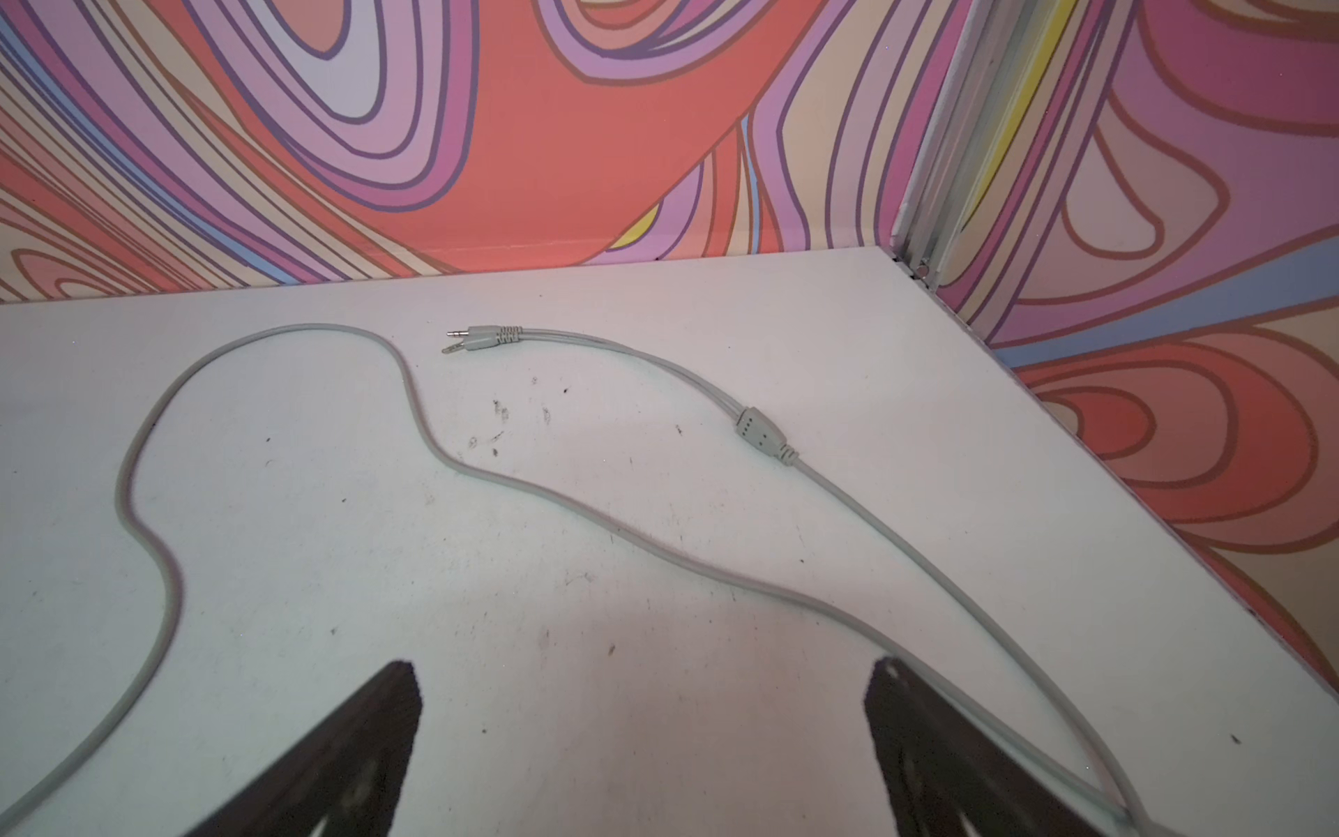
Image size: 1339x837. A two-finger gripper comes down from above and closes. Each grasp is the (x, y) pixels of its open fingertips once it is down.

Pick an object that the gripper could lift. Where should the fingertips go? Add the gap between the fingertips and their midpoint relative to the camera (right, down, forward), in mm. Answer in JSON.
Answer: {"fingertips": [[748, 470], [799, 430]], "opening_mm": 40, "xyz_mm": [67, 16, 238]}

